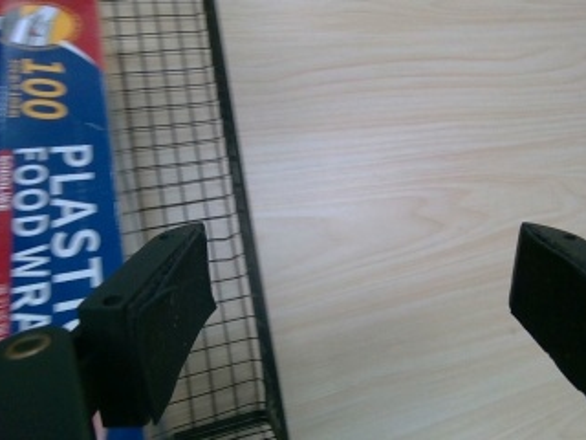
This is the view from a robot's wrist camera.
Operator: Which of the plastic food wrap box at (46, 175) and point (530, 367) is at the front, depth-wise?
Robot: the plastic food wrap box at (46, 175)
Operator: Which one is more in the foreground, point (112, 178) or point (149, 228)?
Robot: point (112, 178)
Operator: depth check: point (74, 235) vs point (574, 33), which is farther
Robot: point (574, 33)
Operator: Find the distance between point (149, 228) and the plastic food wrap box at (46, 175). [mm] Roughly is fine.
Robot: around 99 mm
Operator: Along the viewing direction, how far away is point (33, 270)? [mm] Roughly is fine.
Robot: around 142 mm
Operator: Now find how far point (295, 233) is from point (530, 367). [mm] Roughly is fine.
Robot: around 199 mm
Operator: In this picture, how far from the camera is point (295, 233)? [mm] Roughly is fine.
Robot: around 267 mm
